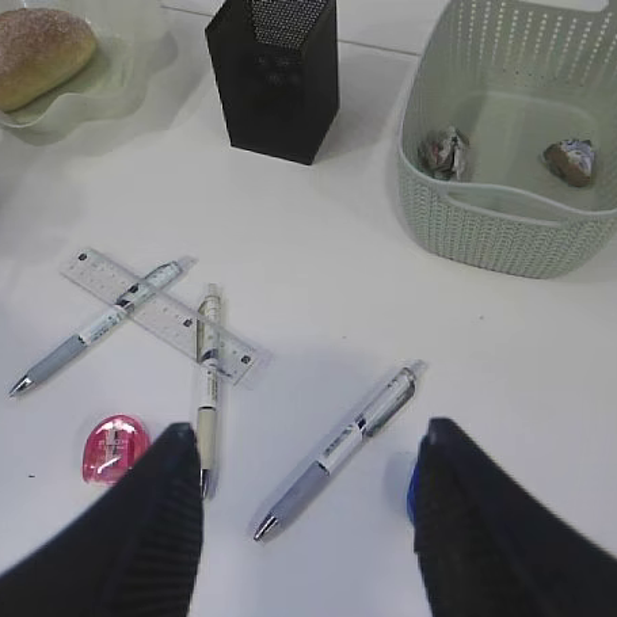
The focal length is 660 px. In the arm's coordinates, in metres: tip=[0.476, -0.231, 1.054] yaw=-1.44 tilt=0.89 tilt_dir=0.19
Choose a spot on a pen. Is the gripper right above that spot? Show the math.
Pen: at (384, 406)
Where the gripper would land: (332, 570)
Offset right in the image: about 0.035 m
Offset up in the image: about 0.093 m
Image right, in the arm's axes = (cos(yaw), sin(yaw)) = (cos(-1.44), sin(-1.44)) = (0.130, -0.991)
Image up, in the arm's axes = (-sin(yaw), cos(yaw)) = (0.991, 0.130)
Move = offset right * image right + offset up * image up = 0.035 * (0.130, -0.991) + 0.093 * (0.991, 0.130) = (0.097, -0.023) m
New position = tip + move = (0.476, -0.231) + (0.097, -0.023) = (0.573, -0.254) m
Distance to move = sqrt(0.097^2 + (-0.023)^2) = 0.100 m
Lined up (within 0.02 m)? 0.100 >= 0.02, so no
